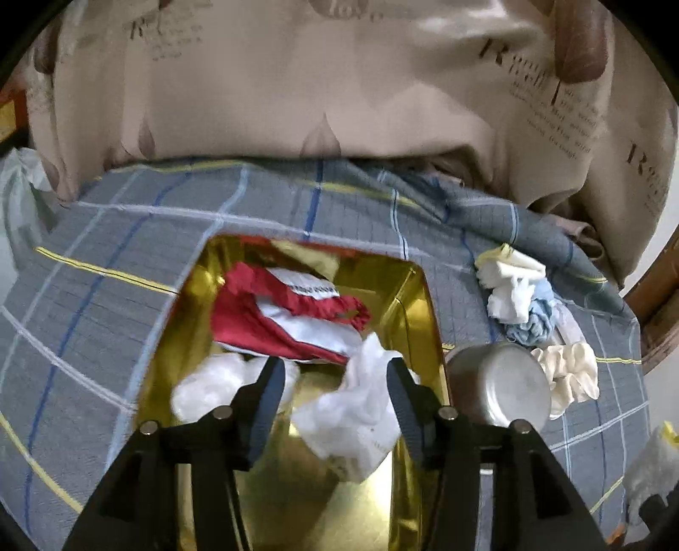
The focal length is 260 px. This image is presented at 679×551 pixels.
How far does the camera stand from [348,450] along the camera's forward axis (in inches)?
5.06

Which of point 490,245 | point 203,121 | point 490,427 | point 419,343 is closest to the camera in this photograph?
point 490,427

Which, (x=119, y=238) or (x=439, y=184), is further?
(x=439, y=184)

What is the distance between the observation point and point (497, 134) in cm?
25.9

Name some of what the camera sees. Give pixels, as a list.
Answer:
- plaid blanket (106, 296)

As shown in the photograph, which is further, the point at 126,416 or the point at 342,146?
the point at 342,146

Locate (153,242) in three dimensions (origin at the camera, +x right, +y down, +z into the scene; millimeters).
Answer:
(-199, -55, 232)

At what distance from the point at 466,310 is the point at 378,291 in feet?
0.332

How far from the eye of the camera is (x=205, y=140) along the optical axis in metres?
0.282

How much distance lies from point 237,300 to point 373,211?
217 millimetres

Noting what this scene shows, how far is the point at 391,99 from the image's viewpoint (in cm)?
25.7

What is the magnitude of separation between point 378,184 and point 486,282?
185mm

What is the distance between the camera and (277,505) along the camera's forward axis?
0.399 ft

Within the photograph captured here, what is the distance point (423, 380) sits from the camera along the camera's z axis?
0.545 ft

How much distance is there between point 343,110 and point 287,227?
0.542ft

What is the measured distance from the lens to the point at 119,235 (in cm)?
23.0

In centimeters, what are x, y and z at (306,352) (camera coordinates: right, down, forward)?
(-1.8, 3.6, 15.7)

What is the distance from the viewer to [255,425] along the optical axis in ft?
0.246
